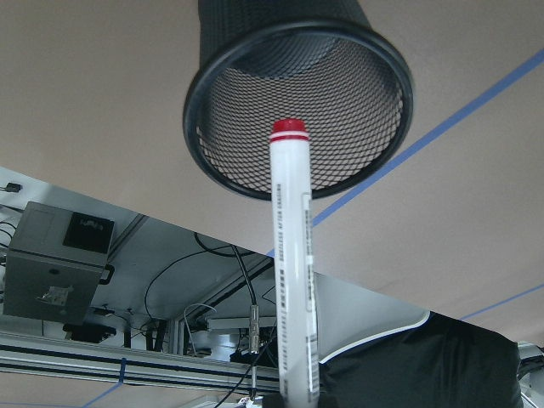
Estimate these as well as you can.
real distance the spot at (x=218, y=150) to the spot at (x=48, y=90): 5.5 inches
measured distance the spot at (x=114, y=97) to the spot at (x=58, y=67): 1.4 inches
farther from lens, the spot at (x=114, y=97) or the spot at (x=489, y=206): the spot at (x=489, y=206)
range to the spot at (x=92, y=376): 32.5 inches
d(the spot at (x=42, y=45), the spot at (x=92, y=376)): 31.2 inches
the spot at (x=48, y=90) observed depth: 9.7 inches
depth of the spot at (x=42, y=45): 8.7 inches
